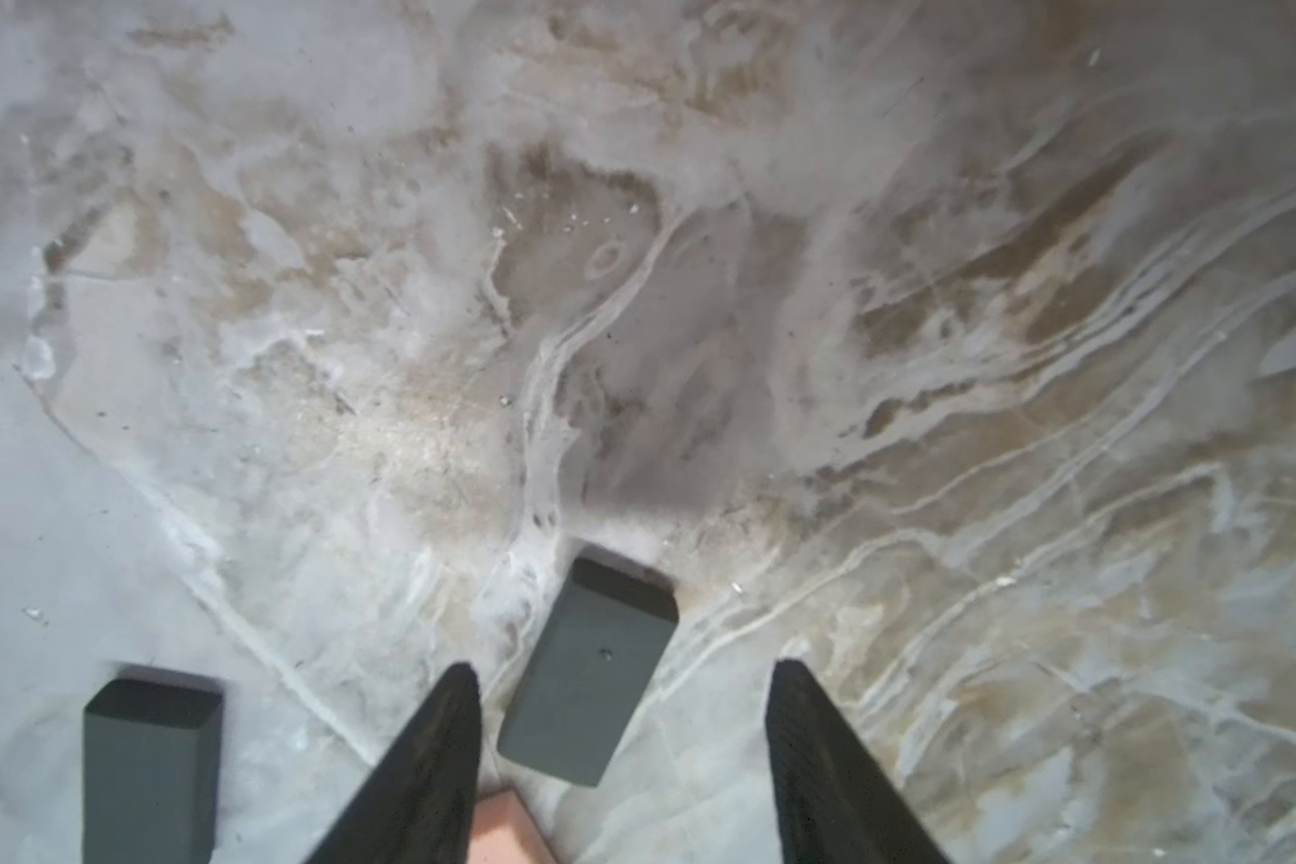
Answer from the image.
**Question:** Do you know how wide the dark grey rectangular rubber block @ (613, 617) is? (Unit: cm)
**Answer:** 2.5 centimeters

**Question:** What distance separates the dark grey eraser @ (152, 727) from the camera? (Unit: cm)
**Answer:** 13.0 centimeters

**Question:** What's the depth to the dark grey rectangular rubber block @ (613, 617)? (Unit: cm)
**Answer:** 12.8 centimeters

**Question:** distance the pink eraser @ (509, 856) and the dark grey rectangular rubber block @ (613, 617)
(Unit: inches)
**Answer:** 2.5 inches

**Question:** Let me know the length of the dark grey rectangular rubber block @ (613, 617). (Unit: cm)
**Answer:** 4.6 centimeters

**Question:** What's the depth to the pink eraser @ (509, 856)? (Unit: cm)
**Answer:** 14.1 centimeters

